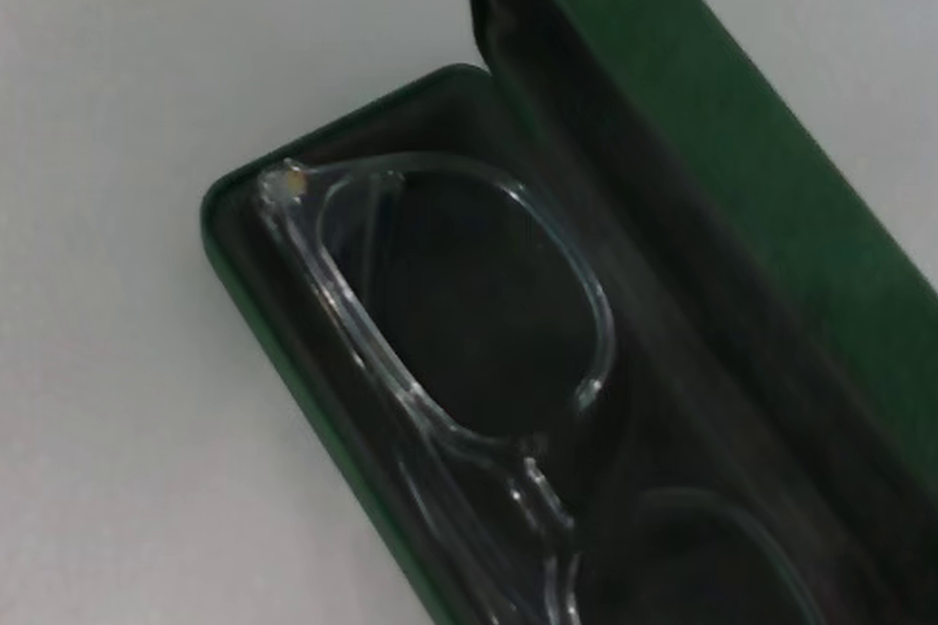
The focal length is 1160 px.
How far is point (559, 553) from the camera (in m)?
0.192
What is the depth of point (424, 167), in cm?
21.1
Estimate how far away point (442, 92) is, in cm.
21.7
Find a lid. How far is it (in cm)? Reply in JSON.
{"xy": [599, 41], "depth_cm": 15.6}
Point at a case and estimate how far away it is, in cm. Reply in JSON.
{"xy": [681, 453], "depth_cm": 20.0}
